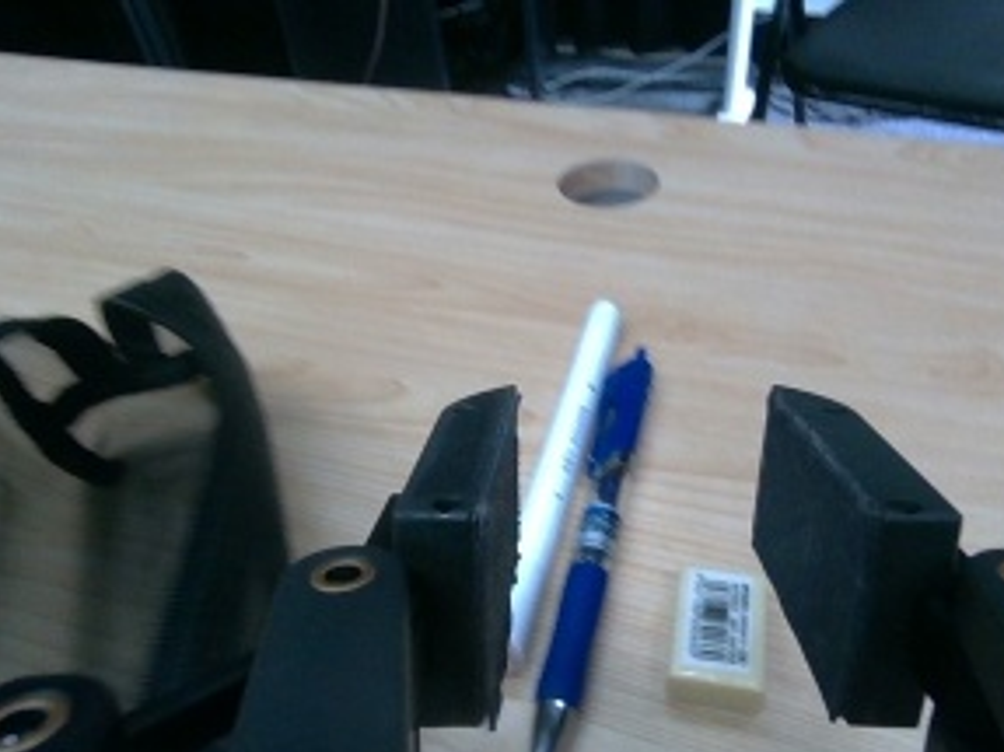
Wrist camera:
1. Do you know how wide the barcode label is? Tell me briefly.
Around 1.4 centimetres, I'd say.
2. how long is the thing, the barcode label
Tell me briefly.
close to 2.3 centimetres
